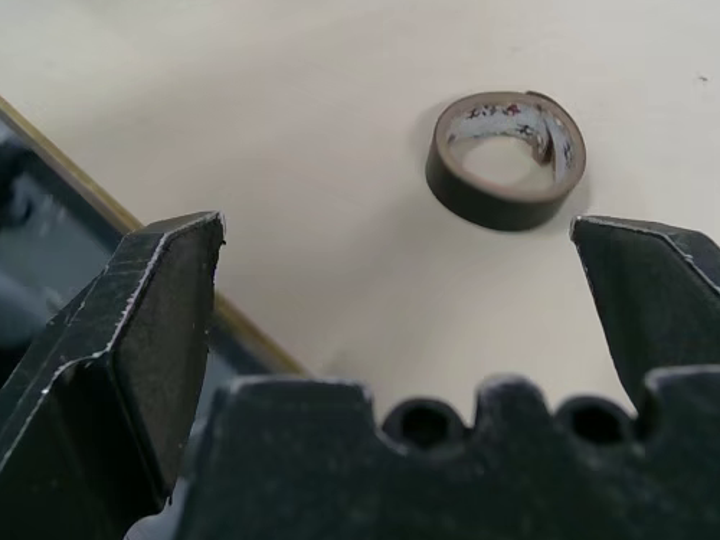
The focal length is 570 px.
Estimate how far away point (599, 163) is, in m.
0.203
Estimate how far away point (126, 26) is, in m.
0.229
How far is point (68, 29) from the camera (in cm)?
22.6
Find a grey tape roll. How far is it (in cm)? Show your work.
Pixel: (530, 117)
Endpoints: (428, 161), (585, 161)
Apparent size = 585 - 428 = 157 px
Actual size ≈ 5.2 cm
Distance from the camera = focal length * actual size / apparent size = 570 * 5.2 / 157 = 18.9 cm
